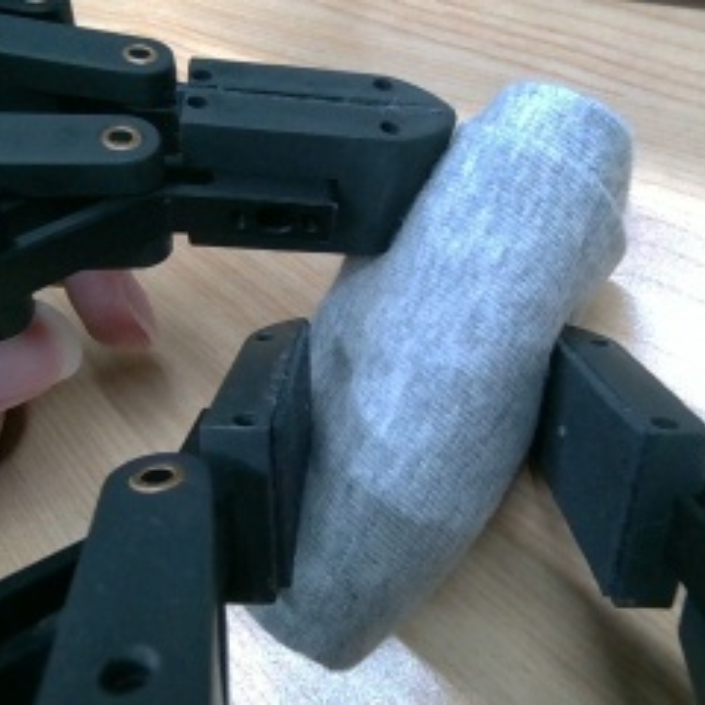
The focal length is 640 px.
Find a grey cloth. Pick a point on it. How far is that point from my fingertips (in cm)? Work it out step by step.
Where the fingertips would meet: at (422, 389), depth ≈ 11.2 cm
Grey cloth: at (445, 312), depth ≈ 7.9 cm
Forward = object depth - fingertip depth = 7.9 - 11.2 = -3.3 cm
Right of the fingertips ≈ 0.0 cm
Down from the fingertips ≈ -1.1 cm
Distance = sqrt(forward^2 + right^2 + down^2) = sqrt((-3.3)^2 + 0.0^2 + (-1.1)^2) = 3.5 cm
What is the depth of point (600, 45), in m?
0.15
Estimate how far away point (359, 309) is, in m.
0.09
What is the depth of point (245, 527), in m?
0.07
